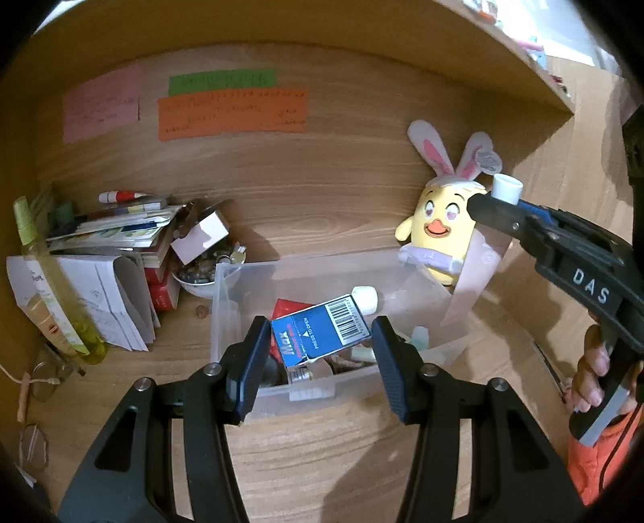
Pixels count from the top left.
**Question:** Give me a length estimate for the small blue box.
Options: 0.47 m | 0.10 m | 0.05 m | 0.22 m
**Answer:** 0.05 m

